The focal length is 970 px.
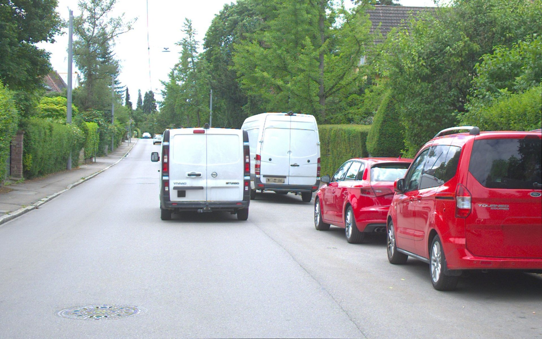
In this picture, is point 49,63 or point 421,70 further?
point 49,63

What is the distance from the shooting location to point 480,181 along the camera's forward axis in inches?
386

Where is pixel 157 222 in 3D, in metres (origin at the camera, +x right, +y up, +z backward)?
(-2.22, -1.11, -19.31)

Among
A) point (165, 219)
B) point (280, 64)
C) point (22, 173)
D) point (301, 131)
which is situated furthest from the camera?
point (280, 64)

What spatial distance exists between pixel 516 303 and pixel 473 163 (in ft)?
4.80

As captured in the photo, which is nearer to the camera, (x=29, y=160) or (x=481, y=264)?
(x=481, y=264)

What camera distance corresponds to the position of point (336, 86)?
46791 millimetres

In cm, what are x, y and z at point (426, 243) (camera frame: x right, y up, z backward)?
(179, -88, -1106)

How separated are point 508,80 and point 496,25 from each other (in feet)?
19.7

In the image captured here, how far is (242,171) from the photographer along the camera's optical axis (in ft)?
63.3

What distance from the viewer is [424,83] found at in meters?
25.0

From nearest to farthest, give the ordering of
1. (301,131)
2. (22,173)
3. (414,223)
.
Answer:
(414,223)
(301,131)
(22,173)

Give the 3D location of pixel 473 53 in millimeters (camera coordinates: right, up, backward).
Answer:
(5105, 2786, -24210)

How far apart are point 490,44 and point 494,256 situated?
1567 centimetres

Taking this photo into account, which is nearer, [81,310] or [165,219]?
[81,310]

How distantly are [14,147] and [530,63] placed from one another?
671 inches

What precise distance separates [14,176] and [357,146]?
38.9 feet

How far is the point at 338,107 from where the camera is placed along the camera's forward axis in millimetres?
48618

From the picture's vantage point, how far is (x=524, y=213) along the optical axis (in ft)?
31.8

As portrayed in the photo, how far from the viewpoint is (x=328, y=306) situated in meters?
9.31

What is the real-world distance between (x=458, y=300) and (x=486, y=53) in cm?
1549

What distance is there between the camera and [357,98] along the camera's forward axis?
5026cm

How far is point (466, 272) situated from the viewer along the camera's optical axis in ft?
33.0
